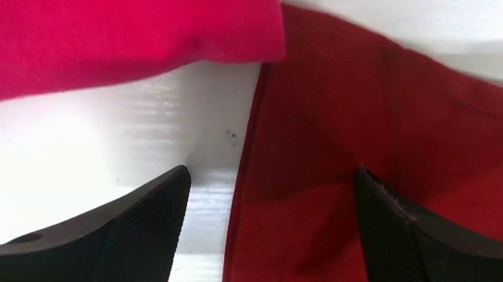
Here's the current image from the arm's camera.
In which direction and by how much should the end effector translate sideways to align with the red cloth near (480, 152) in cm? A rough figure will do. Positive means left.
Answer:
-9
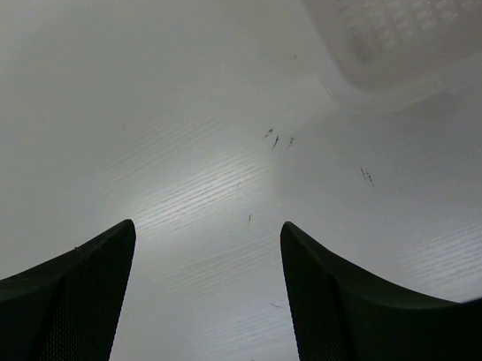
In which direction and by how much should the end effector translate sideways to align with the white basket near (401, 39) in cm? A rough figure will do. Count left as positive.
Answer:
-16
